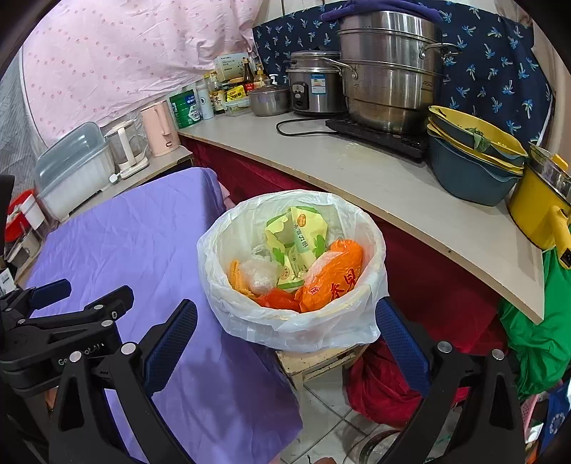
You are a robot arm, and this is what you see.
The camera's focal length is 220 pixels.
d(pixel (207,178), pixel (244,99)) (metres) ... 0.556
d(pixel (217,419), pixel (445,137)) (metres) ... 0.524
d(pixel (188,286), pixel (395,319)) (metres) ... 0.291
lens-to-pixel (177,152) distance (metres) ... 0.816
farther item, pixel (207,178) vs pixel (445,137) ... pixel (207,178)
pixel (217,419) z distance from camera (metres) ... 0.170
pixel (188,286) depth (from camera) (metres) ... 0.300
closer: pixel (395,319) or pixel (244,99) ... pixel (395,319)
